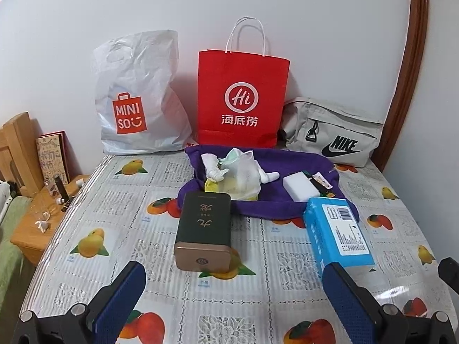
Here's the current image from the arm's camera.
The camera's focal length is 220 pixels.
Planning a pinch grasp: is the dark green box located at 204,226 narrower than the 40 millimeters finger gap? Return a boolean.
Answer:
False
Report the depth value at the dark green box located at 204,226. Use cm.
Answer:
31.2
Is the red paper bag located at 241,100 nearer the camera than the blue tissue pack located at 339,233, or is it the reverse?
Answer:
blue tissue pack
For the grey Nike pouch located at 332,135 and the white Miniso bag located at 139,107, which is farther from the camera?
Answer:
grey Nike pouch
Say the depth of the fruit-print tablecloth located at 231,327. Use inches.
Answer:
10.3
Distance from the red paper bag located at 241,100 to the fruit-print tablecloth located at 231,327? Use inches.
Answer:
19.8
